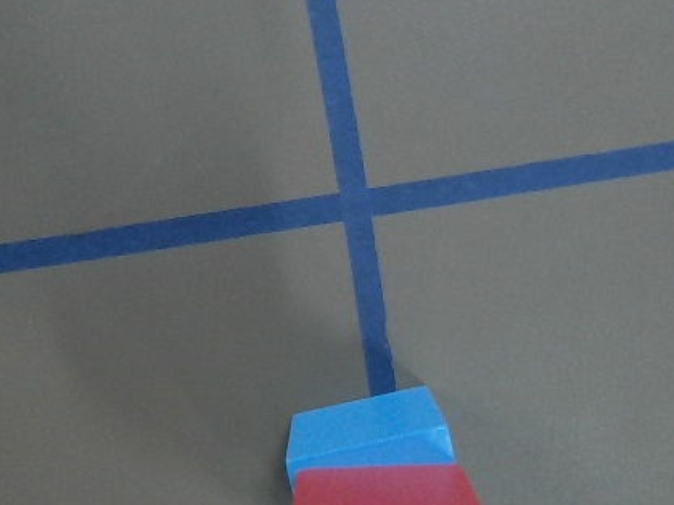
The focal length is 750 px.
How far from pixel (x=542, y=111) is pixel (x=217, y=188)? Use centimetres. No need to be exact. ~12 cm
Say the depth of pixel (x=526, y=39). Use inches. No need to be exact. ~10 in
